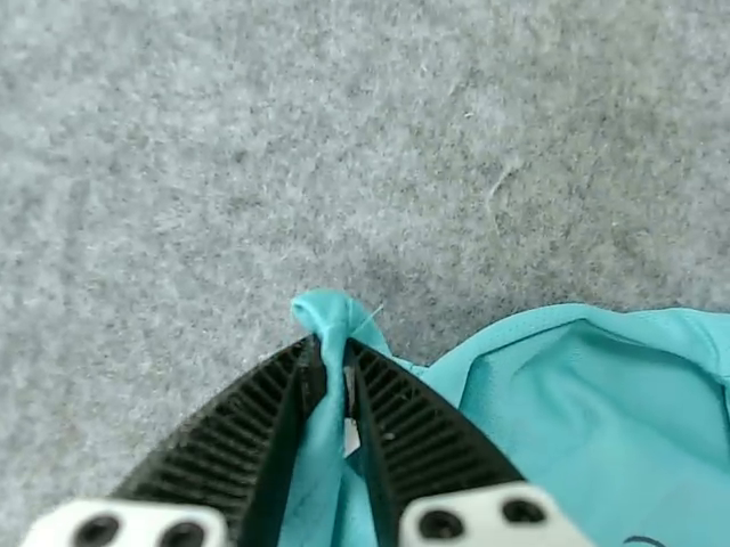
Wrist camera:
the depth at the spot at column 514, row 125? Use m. 0.15 m
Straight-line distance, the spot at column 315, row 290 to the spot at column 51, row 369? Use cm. 8 cm
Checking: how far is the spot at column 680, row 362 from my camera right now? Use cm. 14 cm
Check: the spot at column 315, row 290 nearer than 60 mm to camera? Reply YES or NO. NO
